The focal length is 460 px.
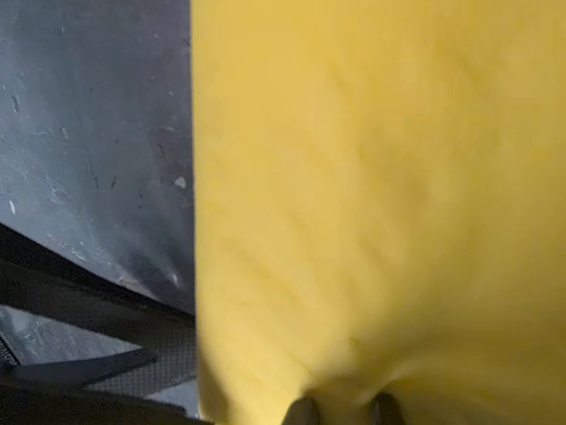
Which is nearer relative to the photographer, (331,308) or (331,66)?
(331,66)

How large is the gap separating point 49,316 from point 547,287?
0.118 m

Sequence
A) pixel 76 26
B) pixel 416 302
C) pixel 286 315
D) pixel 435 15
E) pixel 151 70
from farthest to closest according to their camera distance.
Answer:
pixel 76 26
pixel 151 70
pixel 286 315
pixel 416 302
pixel 435 15

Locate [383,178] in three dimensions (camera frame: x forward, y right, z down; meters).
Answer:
(0.072, 0.016, -0.005)

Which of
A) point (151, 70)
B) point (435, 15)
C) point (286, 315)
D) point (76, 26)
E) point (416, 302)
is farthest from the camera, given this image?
point (76, 26)

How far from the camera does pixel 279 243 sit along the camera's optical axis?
0.093 m

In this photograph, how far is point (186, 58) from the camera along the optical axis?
106 mm

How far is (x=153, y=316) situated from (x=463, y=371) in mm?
86

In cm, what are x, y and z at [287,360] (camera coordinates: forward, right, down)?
(10.1, 0.2, 2.9)

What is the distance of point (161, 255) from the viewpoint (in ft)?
0.493

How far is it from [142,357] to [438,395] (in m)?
0.091

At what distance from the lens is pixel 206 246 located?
0.111m

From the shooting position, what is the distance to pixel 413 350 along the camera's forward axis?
81 mm

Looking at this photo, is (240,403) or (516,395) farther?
(240,403)

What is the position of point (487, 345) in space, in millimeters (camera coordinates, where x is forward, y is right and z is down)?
(70, 33, 20)

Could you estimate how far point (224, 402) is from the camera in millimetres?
120

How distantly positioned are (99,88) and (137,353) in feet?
0.241

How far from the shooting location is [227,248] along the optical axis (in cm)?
10.5

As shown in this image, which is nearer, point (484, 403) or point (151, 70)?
point (484, 403)

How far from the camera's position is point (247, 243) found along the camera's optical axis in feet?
0.329

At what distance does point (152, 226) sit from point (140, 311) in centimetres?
2.6

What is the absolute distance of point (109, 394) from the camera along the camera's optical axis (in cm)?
10.6

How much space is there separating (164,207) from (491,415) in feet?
0.323
